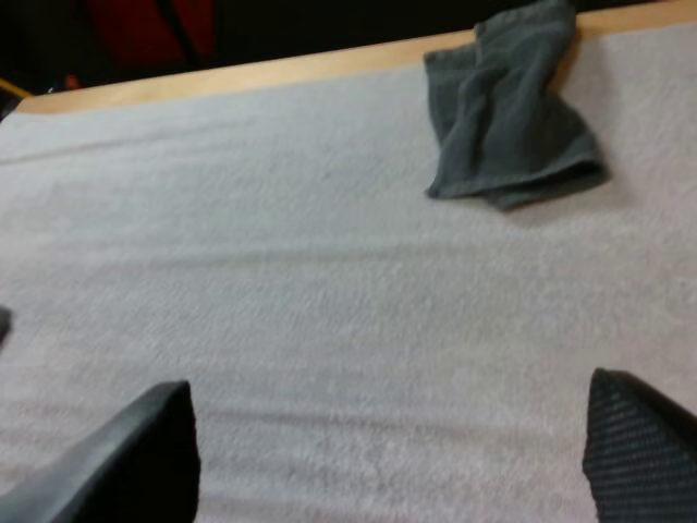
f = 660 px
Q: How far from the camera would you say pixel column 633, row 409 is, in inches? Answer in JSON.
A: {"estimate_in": 3.7}
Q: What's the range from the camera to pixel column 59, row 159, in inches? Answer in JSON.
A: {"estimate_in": 32.8}
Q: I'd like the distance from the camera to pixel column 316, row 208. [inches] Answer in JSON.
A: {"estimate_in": 25.1}
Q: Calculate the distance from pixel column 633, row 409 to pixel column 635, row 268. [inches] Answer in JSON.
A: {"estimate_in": 17.0}
